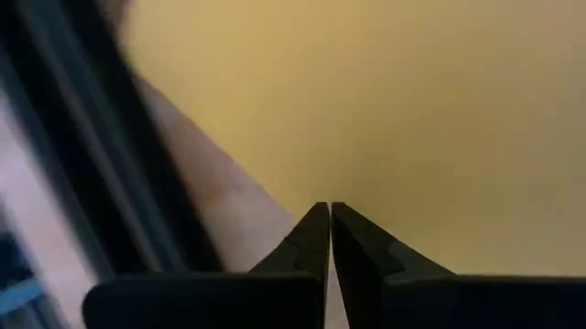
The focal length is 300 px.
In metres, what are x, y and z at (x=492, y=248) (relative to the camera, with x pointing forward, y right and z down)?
(0.102, 0.069, 0.028)

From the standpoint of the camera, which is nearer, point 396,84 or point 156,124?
point 396,84

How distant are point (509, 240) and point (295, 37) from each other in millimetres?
107

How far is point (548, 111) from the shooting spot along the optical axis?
9.0 cm

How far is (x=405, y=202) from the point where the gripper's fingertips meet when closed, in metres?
0.032

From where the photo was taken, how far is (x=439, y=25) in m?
0.097

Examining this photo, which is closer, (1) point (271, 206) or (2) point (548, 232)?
(2) point (548, 232)

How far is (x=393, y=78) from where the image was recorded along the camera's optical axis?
0.345 ft

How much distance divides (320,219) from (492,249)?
0.064m

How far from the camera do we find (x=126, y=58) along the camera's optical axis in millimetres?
151

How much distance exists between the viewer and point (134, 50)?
149 millimetres

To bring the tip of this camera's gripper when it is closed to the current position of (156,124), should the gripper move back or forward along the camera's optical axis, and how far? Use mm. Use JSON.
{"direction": "forward", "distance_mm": 42}

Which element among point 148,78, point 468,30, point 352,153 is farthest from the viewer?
point 148,78

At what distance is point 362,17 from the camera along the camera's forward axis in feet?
0.347

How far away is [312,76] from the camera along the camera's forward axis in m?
0.117

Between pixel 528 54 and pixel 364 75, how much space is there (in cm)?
5.0

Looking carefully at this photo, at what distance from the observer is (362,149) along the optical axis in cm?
11.4

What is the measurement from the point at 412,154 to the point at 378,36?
44 mm

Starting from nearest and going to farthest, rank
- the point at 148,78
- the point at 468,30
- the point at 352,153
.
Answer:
the point at 468,30 < the point at 352,153 < the point at 148,78

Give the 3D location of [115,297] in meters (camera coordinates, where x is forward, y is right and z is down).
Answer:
(0.034, -0.021, 0.015)

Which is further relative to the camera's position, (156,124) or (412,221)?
(156,124)

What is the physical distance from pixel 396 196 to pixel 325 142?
0.035m

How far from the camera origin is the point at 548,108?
0.090 meters

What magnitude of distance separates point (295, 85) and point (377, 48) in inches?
1.34

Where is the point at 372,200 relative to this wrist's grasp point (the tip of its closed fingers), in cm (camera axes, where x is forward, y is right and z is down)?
(0.6, 2.0, -0.6)

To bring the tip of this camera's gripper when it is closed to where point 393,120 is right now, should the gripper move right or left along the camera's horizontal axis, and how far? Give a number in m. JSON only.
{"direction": "right", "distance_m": 0.025}

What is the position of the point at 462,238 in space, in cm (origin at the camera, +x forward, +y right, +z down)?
(10.6, 6.0, 2.6)
